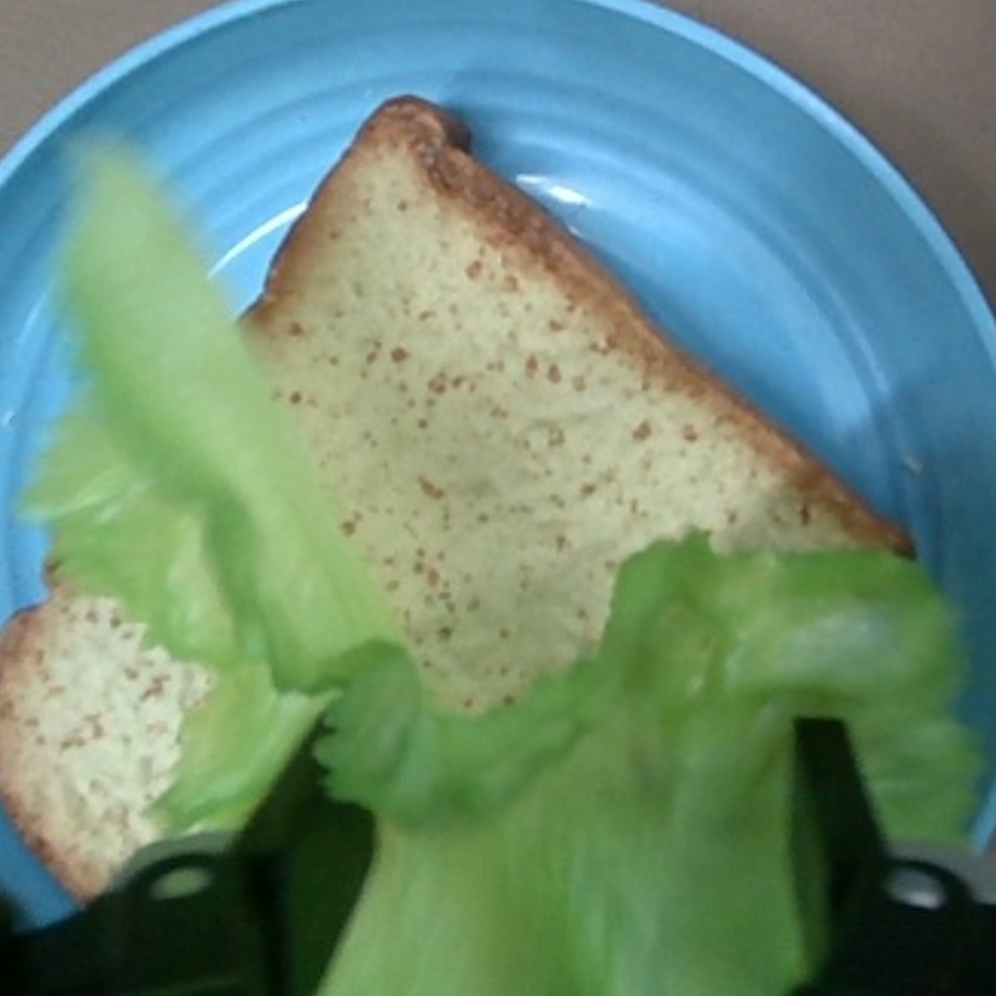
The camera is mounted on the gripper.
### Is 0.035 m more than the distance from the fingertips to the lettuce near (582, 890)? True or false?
true

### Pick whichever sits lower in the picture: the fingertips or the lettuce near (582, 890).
the lettuce near (582, 890)

